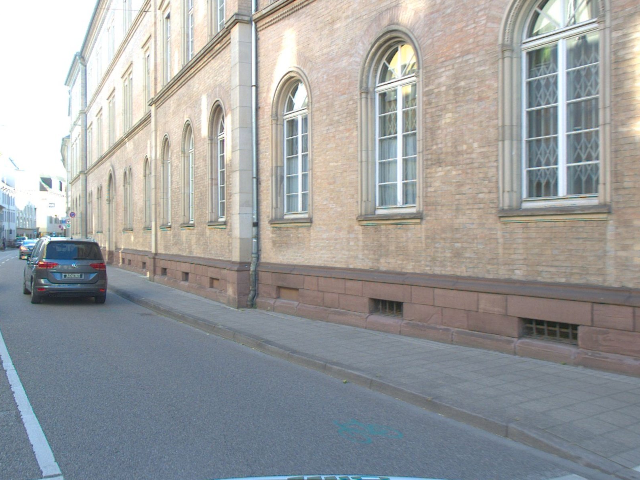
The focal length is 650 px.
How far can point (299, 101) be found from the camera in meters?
12.9

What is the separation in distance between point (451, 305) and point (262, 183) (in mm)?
5932

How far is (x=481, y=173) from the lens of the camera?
8.84 metres

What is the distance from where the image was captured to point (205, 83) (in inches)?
650

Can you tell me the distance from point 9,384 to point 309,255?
251 inches

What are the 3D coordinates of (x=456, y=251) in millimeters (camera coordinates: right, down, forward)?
(1941, 162, 9223)

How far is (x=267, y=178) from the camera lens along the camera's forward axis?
1364 centimetres

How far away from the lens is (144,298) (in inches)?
653

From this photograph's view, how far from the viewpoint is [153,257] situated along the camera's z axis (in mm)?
21908

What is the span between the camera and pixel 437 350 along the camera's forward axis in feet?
27.9

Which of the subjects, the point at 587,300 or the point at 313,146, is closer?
the point at 587,300

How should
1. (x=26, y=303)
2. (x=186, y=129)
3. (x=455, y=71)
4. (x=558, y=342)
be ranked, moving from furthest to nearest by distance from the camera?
(x=186, y=129), (x=26, y=303), (x=455, y=71), (x=558, y=342)

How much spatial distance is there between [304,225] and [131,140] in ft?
61.1

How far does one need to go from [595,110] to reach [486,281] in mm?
2506

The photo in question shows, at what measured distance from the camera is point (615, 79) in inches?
284

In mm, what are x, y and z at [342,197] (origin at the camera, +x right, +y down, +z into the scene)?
(397, -713, 11414)

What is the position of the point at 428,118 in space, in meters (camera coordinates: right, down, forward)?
(1.61, -1.72, 9.62)

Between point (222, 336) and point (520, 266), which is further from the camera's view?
point (222, 336)

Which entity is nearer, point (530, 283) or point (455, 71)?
point (530, 283)

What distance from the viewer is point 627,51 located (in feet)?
23.4

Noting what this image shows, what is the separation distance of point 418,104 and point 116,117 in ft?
87.1

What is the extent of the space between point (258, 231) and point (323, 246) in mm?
2398

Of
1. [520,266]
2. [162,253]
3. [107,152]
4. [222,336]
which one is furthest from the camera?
[107,152]
